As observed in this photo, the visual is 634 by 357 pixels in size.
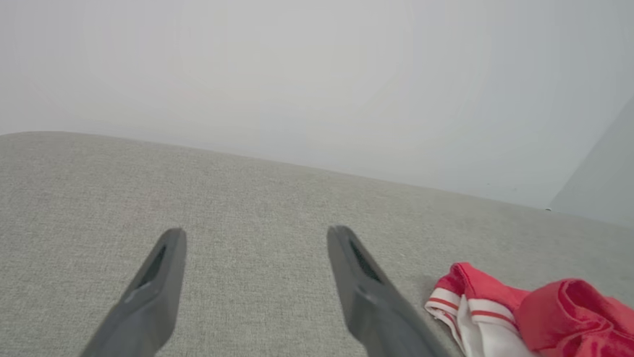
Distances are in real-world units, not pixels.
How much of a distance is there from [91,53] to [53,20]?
60 mm

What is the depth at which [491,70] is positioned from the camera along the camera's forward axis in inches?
23.51

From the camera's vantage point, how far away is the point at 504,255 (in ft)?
1.230

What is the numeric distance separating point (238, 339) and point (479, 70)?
548mm

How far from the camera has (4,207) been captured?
249 mm

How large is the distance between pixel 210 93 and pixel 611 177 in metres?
0.805

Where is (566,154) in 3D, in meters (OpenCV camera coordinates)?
(0.460, -0.045, 0.734)

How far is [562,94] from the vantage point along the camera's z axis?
654 mm

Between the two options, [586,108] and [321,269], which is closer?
[321,269]

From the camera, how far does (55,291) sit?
20.4cm

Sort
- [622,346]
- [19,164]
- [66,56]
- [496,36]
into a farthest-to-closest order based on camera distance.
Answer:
[496,36]
[66,56]
[19,164]
[622,346]

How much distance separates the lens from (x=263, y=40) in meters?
0.487

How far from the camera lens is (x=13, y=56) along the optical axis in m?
0.414

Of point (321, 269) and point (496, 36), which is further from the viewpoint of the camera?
point (496, 36)

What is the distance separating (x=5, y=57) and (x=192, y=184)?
351mm

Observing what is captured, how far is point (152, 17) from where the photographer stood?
1.438ft

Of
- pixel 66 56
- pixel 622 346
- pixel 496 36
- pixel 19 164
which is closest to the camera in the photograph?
pixel 622 346

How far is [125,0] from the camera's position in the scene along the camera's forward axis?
42.0 cm

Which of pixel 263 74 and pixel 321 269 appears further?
pixel 263 74

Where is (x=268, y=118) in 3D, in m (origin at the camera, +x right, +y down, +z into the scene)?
(-0.079, -0.094, 0.548)

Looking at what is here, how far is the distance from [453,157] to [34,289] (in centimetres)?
64.2

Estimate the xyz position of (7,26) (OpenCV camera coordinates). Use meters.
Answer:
(-0.403, -0.202, 0.394)

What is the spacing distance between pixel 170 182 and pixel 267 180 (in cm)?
10.1
